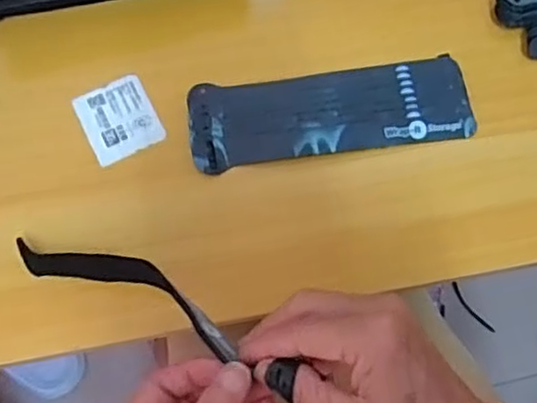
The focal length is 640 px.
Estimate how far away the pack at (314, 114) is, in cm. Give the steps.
Opposite edges: (188, 134), (469, 99)
Physical size ≈ 20.4 cm
Size in pixels = √((469 - 188)² + (134 - 99)²) = 283 px
Depth = focal length · physical size / size in pixels = 640 · 20.4 / 283 = 46.1 cm
